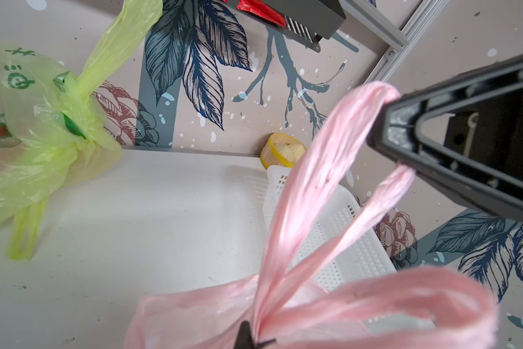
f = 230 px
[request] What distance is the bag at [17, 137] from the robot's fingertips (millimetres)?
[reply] 297 millimeters
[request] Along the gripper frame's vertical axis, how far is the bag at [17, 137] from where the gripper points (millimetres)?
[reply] up: 36 millimeters
